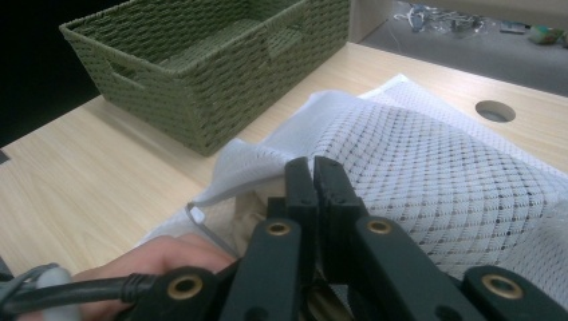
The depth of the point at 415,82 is 458 millimeters.
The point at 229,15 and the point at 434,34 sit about 1706 millimeters from each other.
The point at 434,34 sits 1844 millimeters from the camera.
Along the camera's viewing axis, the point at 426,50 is 1720 millimeters out.
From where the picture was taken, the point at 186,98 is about 316 millimeters away.
